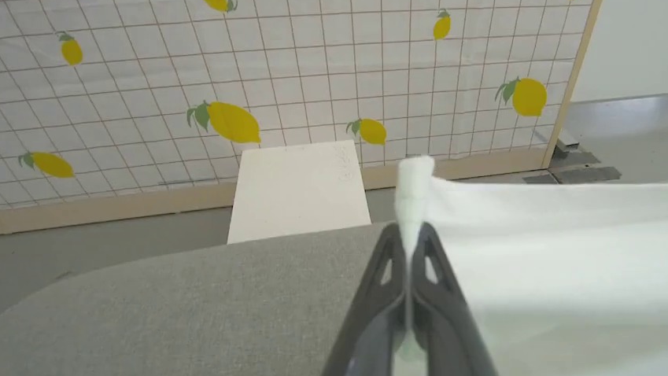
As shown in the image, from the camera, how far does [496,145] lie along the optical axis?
0.829 metres

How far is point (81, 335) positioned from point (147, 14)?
51.9cm

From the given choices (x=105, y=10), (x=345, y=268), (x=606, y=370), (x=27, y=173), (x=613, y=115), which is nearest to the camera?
(x=606, y=370)

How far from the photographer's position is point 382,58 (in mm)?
694

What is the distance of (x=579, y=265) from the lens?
0.173 meters

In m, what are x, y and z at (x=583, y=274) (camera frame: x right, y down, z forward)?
(0.123, 0.042, 0.173)

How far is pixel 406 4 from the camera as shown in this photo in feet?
2.101

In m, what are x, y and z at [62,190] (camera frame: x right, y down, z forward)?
(-0.521, 0.007, 0.819)

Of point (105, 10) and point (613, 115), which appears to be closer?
point (105, 10)

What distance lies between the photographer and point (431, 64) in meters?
0.707

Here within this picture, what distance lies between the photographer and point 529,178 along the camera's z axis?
858mm

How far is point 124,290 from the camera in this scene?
0.973 feet

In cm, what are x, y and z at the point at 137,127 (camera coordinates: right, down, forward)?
(-34.4, -10.7, 74.5)

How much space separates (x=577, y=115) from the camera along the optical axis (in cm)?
104.4

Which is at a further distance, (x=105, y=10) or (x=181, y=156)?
(x=181, y=156)

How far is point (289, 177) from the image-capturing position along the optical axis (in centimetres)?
71.6

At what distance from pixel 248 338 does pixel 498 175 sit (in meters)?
0.781

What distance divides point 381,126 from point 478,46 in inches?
9.22

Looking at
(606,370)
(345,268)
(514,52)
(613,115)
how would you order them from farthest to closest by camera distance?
1. (613,115)
2. (514,52)
3. (345,268)
4. (606,370)

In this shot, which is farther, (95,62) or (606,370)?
(95,62)

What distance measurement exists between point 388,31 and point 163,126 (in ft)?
1.421

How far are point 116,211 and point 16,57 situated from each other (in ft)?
1.067

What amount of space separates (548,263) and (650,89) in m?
1.170
